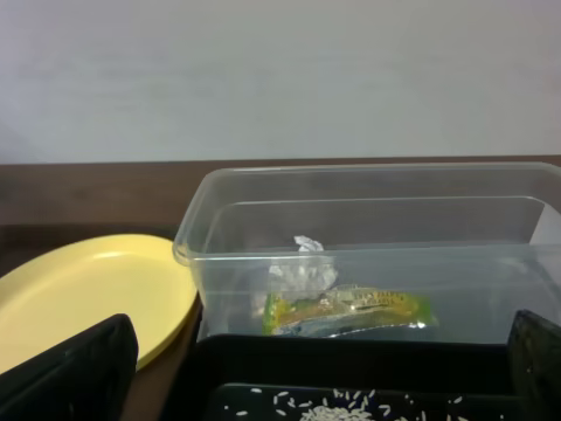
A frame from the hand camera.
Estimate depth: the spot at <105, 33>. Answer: The distance from the camera to the spot at <105, 33> is 54.8 centimetres.
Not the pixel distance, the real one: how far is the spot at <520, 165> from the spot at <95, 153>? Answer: The vector from the spot at <520, 165> to the spot at <95, 153> has a length of 61.6 centimetres.
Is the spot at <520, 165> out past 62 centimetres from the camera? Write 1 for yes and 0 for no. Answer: 0
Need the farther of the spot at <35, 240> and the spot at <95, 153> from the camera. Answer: Comparing the spot at <35, 240> with the spot at <95, 153>, the object at greater depth is the spot at <95, 153>.
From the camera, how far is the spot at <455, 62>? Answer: Relative to the camera, the spot at <455, 62> sits at a depth of 52.9 centimetres.
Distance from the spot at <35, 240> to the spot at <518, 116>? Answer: A straight line from the spot at <518, 116> to the spot at <35, 240> would be 68.2 centimetres long.
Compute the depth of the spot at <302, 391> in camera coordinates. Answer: The depth of the spot at <302, 391> is 26.3 centimetres.
